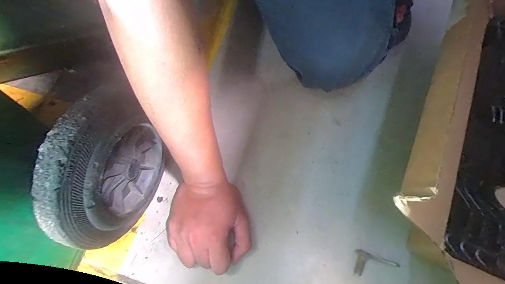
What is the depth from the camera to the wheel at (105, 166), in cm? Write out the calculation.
Edges: (99, 86), (99, 248)
True size across the view ≈ 17.4 cm
Size in pixels = 248 − 86 = 162 px
Focal length ≈ 260 px
Distance from the camera = focal length × true size ÷ size in pixels = 260 × 17.4 ÷ 162 = 27.9 cm
